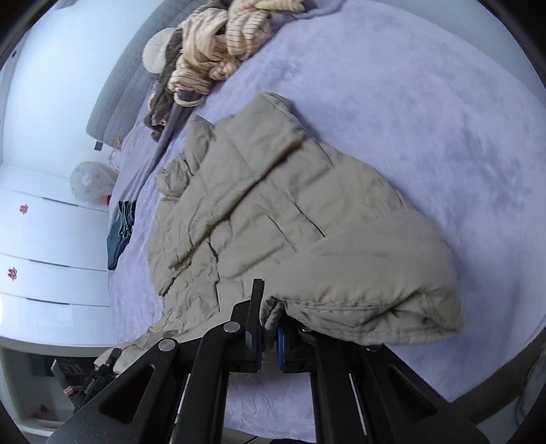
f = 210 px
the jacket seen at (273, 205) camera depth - 27.7 centimetres
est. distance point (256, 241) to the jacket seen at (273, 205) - 5.4 centimetres
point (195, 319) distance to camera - 33.3 centimetres
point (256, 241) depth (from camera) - 28.5 centimetres
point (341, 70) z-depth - 26.7 centimetres
